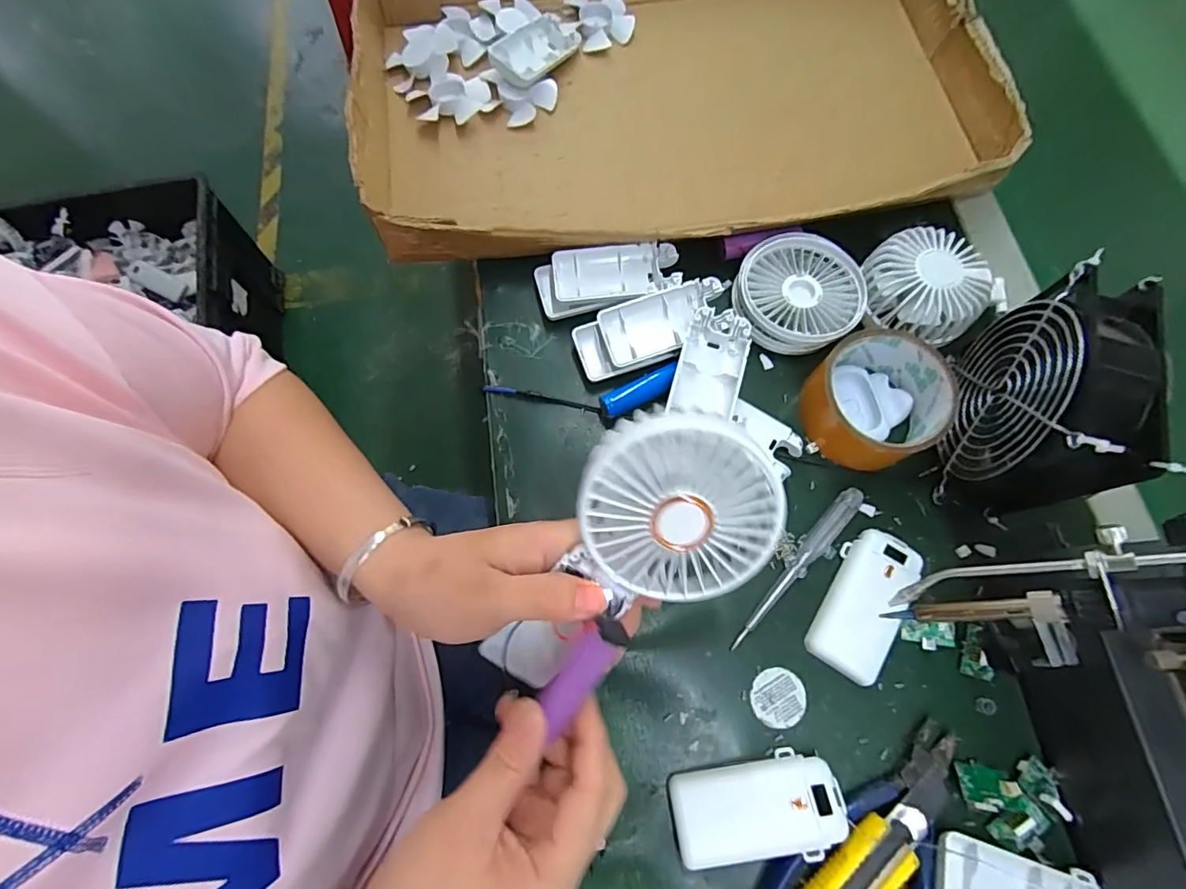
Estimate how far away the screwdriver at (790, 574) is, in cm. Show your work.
Edge pixels: (861, 491), (730, 648)
Physical size across the line of sight ≈ 13.4 cm
Size in pixels = sqrt((861 - 730)^2 + (648 - 491)^2) = 204 px
Focal length ≈ 520 px
Depth = focal length * physical size / size in pixels = 520 * 13.4 / 204 = 34.2 cm
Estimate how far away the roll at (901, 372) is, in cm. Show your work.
Edge pixels: (798, 400), (957, 400)
Physical size across the line of sight ≈ 11.1 cm
Size in pixels = 957 - 798 = 159 px
Depth = focal length * physical size / size in pixels = 520 * 11.1 / 159 = 36.3 cm
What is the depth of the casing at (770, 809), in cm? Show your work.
Edge pixels: (670, 809), (846, 809)
Physical size across the line of sight ≈ 9.9 cm
Size in pixels = 846 - 670 = 176 px
Depth = focal length * physical size / size in pixels = 520 * 9.9 / 176 = 29.2 cm
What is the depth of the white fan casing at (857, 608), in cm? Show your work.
Edge pixels: (891, 534), (836, 671)
Physical size across the line of sight ≈ 9.4 cm
Size in pixels = sqrt((891 - 836)^2 + (671 - 534)^2) = 148 px
Depth = focal length * physical size / size in pixels = 520 * 9.4 / 148 = 33.0 cm
